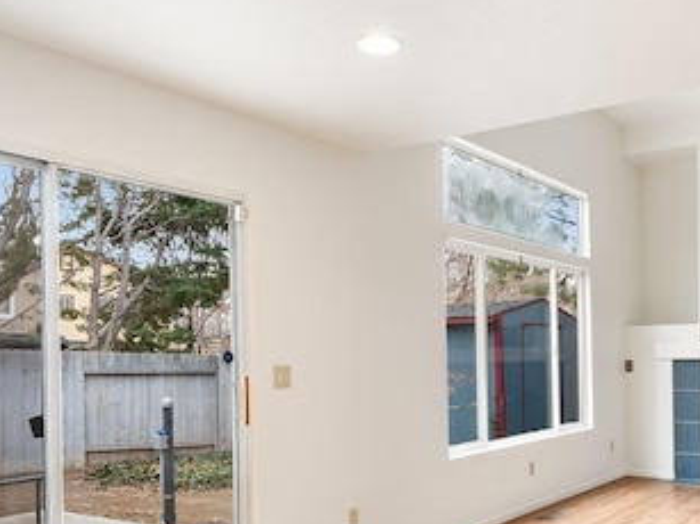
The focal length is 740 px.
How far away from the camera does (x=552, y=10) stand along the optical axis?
8.46 feet

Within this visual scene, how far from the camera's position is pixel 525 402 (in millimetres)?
5950

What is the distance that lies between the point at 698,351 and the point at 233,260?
4.90 meters

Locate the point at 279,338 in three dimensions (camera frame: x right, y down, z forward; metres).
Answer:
(-0.34, 0.40, 3.87)

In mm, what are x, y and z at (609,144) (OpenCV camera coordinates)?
(2578, -1161, 7219)

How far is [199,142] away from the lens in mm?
3665

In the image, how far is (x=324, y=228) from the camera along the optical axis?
4.22 meters

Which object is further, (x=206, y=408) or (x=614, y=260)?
(x=614, y=260)

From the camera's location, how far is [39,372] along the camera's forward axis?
3.07m

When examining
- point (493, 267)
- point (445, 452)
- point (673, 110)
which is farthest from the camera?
point (673, 110)

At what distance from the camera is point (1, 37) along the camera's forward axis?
10.1 feet

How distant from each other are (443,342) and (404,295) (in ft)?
1.65

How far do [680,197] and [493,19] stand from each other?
575cm

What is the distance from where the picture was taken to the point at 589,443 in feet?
21.0

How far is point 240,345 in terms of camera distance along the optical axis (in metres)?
3.72

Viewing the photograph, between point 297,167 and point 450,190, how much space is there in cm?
150

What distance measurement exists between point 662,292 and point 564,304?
177 cm

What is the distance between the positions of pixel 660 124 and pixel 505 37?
16.7 ft

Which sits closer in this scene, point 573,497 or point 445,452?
point 445,452

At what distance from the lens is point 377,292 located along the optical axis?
4.49m

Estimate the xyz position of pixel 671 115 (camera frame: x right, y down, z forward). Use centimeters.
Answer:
(312, -143, 701)

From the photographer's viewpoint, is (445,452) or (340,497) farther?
(445,452)

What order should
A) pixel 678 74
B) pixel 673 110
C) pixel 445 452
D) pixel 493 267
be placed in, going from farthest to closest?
pixel 673 110
pixel 493 267
pixel 445 452
pixel 678 74
